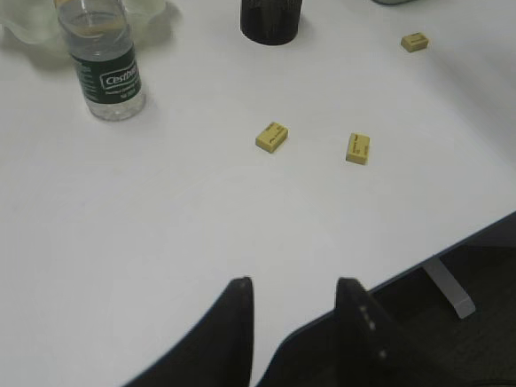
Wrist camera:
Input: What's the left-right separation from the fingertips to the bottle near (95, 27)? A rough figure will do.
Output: Left: 17 centimetres
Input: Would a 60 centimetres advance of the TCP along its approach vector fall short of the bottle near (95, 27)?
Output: No
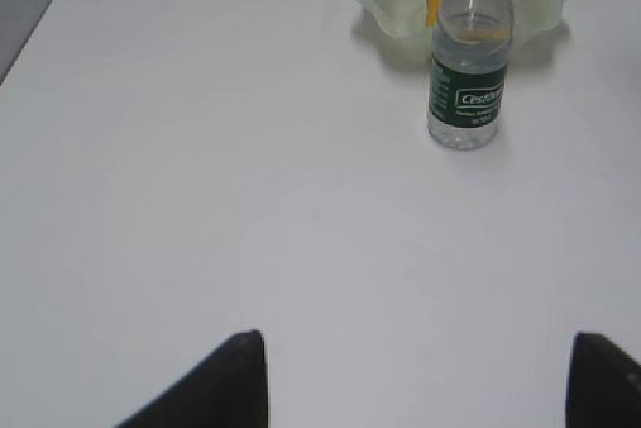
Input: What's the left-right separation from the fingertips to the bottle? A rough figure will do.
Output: Right: 5 centimetres
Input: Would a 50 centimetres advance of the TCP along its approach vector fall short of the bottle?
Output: No
